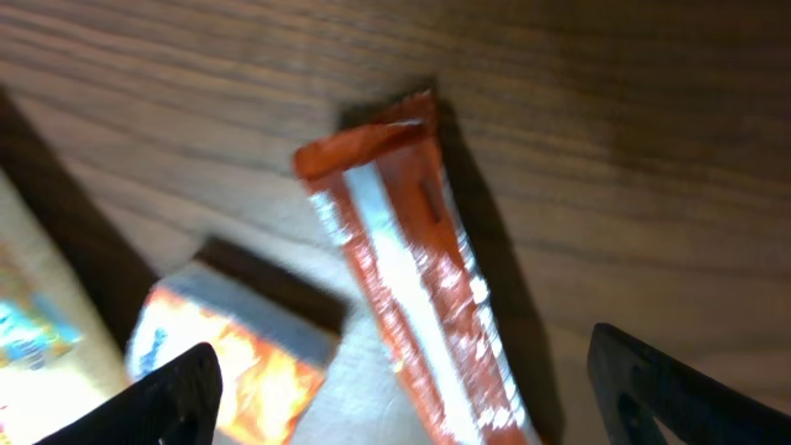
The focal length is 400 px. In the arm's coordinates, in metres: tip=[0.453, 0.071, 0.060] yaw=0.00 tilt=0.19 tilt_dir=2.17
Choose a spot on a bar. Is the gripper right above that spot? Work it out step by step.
Bar: at (410, 268)
Where the gripper would land: (405, 291)
Error right in the image: about 0.001 m
Error up in the image: about 0.008 m
Image right, in the arm's axes = (cos(yaw), sin(yaw)) = (cos(0.00), sin(0.00)) = (1.000, 0.000)
Image up, in the arm's axes = (-sin(yaw), cos(yaw)) = (0.000, 1.000)
Move = error right * image right + error up * image up = 0.001 * (1.000, 0.000) + 0.008 * (0.000, 1.000) = (0.001, 0.008) m
New position = tip + move = (0.453, 0.071) + (0.001, 0.008) = (0.454, 0.079) m
Length of the move = sqrt(0.001^2 + 0.008^2) = 0.008 m
Lined up (within 0.02 m)? 0.008 < 0.02, so yes
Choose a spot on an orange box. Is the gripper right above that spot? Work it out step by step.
Orange box: at (229, 334)
Where the gripper would land: (405, 291)
Error right in the image: about -0.067 m
Error up in the image: about -0.023 m
Image right, in the arm's axes = (cos(yaw), sin(yaw)) = (cos(0.00), sin(0.00)) = (1.000, 0.000)
Image up, in the arm's axes = (-sin(yaw), cos(yaw)) = (0.000, 1.000)
Move = error right * image right + error up * image up = -0.067 * (1.000, 0.000) + (-0.023) * (0.000, 1.000) = (-0.067, -0.023) m
New position = tip + move = (0.453, 0.071) + (-0.067, -0.023) = (0.386, 0.048) m
Length of the move = sqrt((-0.067)^2 + (-0.023)^2) = 0.071 m
Lined up (within 0.02 m)? 0.071 >= 0.02, so no
